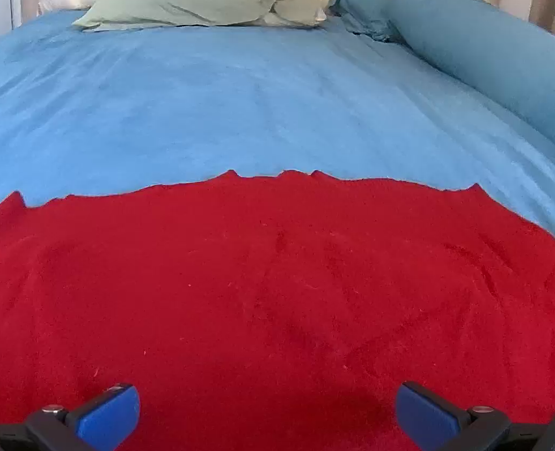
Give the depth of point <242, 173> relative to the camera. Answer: Estimated at 30.3 centimeters.
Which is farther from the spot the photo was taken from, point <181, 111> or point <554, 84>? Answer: My answer is point <554, 84>.
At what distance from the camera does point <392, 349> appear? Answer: The camera is 17.8 centimeters from point <392, 349>.
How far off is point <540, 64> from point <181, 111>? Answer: Roughly 55.0 centimeters in a straight line.
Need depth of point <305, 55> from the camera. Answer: 69.4 centimeters.
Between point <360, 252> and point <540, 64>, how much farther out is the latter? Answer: Around 26.8 centimeters, I think.
